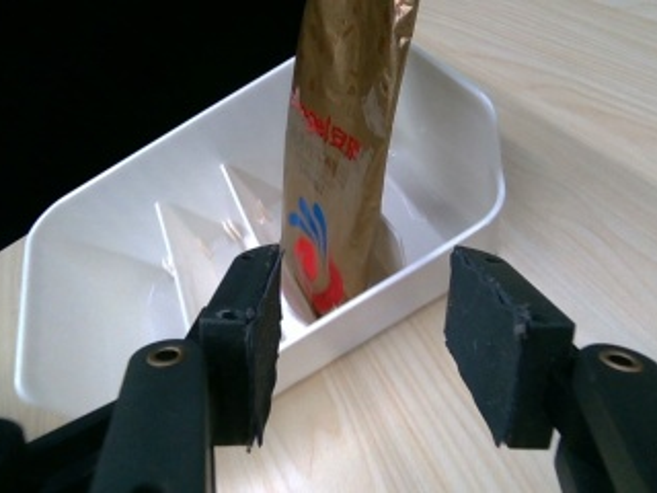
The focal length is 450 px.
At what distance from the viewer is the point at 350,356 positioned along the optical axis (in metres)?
0.241

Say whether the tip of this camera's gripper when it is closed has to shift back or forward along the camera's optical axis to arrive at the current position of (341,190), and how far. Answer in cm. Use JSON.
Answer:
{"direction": "forward", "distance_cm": 8.4}

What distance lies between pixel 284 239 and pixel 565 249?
0.495 feet

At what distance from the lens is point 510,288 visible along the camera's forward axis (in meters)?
0.081

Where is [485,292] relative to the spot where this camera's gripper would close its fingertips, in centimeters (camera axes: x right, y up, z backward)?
(2.3, -0.2, 2.8)

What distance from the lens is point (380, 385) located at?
0.742 feet

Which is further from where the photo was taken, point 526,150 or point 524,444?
point 526,150

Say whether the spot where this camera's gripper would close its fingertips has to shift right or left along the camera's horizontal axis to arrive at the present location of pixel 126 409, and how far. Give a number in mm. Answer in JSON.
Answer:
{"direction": "left", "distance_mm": 33}

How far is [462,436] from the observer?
7.86 inches

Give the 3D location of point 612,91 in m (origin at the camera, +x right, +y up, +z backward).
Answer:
(0.180, 0.098, -0.284)

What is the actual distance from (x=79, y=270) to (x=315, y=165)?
16.3 cm

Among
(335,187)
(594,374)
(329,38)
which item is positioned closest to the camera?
(594,374)

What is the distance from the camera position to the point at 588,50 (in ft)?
1.026

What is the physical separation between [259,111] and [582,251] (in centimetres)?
19.5

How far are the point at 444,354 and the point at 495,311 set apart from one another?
0.499 ft

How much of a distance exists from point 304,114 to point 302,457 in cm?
16.6

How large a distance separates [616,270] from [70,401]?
265 mm

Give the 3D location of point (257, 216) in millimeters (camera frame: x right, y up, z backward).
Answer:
(-48, 20, -301)

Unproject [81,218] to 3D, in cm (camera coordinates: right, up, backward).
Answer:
(-14.9, 1.7, -26.5)

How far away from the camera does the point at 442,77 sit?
8.16 inches

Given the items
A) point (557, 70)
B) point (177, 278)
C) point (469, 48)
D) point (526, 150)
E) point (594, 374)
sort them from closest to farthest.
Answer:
point (594, 374)
point (177, 278)
point (526, 150)
point (557, 70)
point (469, 48)

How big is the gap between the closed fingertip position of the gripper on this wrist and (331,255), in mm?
100

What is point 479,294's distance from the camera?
8.7 centimetres

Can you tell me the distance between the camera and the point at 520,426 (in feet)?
0.254

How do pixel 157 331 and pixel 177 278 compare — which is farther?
pixel 157 331

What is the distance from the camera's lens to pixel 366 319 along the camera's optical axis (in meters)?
0.214

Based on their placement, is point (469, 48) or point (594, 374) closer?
point (594, 374)
